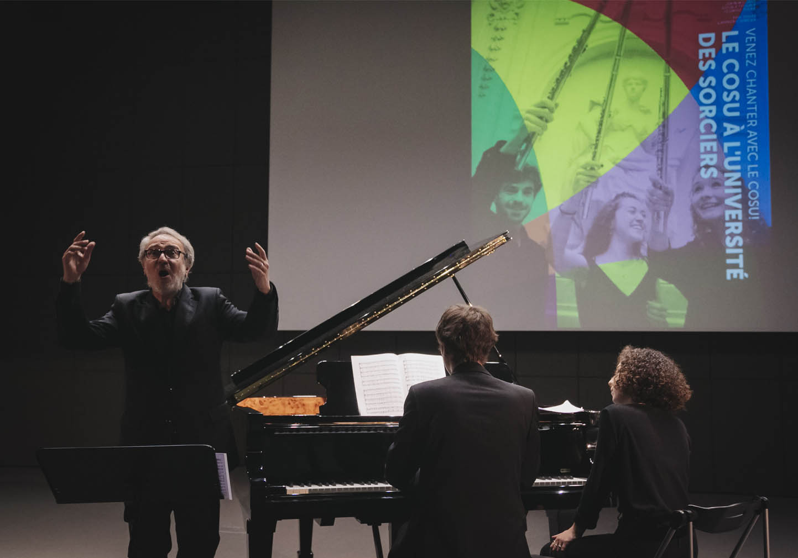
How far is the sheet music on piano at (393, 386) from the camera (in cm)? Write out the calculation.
Edge pixels: (352, 376), (445, 376)
True size ≈ 36.5 cm
Size in pixels = 445 - 352 = 93 px
Focal length ≈ 700 px
Depth = focal length × true size / size in pixels = 700 × 36.5 / 93 = 274.7 cm
